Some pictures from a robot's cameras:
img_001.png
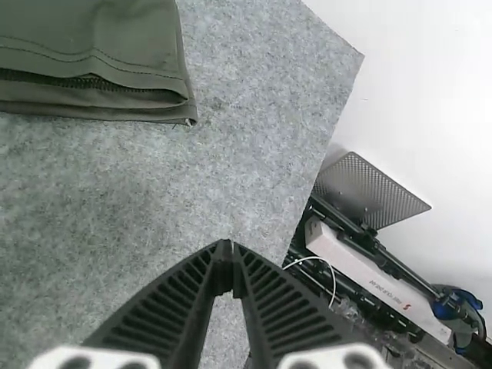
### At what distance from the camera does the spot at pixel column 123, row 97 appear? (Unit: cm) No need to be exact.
20

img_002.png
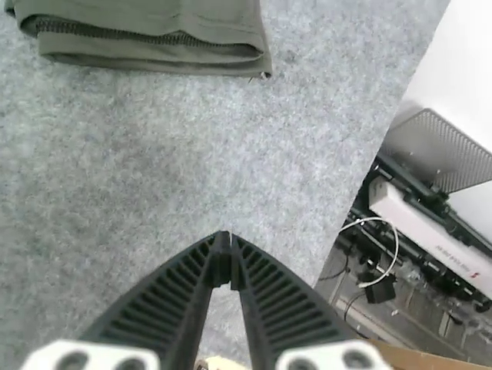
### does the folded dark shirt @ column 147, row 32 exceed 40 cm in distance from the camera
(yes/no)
No.

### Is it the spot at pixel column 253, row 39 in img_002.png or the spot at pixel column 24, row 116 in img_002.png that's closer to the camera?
spot at pixel column 24, row 116 in img_002.png

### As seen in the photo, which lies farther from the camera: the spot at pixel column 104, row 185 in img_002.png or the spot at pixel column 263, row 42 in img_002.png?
spot at pixel column 263, row 42 in img_002.png

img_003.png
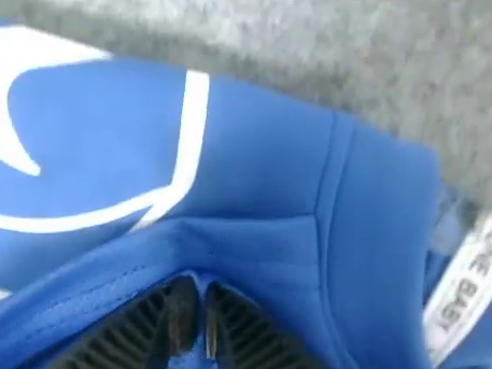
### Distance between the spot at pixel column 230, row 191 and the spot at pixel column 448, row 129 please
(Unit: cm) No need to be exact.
5

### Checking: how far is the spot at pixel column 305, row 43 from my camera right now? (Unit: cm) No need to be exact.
11

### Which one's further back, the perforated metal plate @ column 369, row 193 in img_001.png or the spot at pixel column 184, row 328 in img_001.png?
perforated metal plate @ column 369, row 193 in img_001.png

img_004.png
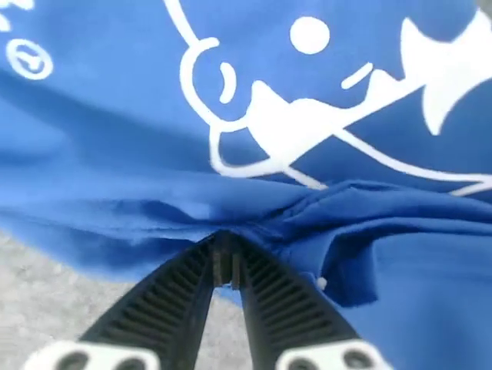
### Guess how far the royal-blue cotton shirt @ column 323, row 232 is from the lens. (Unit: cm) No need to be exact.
12

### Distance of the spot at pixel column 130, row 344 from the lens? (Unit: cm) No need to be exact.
8

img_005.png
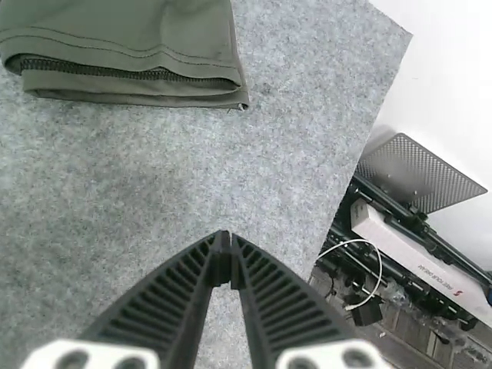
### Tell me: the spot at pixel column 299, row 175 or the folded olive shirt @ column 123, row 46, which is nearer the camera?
folded olive shirt @ column 123, row 46

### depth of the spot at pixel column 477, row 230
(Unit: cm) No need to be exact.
71

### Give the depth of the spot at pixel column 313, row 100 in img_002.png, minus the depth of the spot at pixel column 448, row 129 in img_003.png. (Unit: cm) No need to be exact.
14

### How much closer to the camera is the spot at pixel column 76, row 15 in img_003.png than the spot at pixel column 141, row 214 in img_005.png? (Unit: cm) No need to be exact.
10

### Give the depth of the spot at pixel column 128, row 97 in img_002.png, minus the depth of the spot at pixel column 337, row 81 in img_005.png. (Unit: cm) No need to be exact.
-8

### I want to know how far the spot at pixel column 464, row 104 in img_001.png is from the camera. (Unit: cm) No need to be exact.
46

